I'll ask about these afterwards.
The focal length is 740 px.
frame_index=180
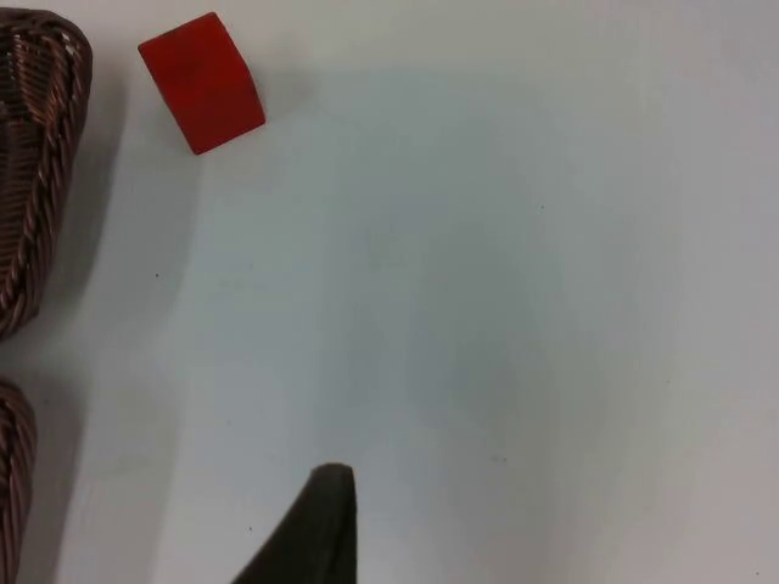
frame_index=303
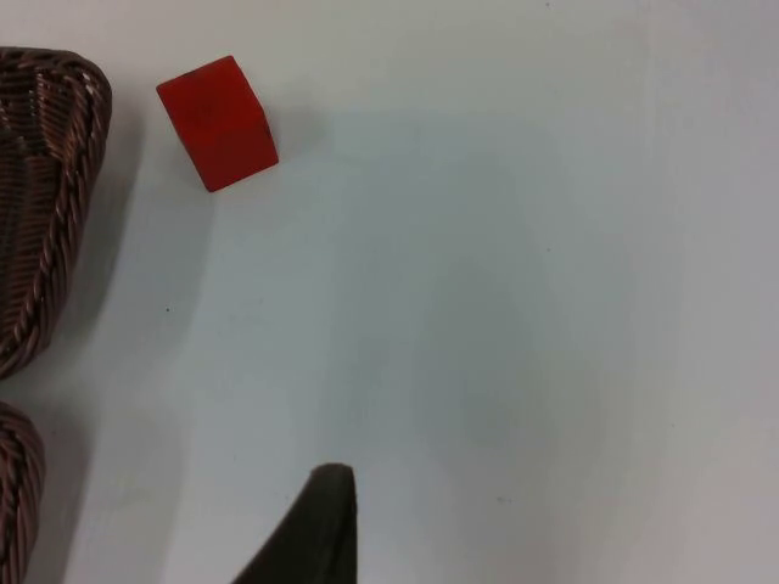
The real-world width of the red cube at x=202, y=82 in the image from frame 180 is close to 0.05 metres.
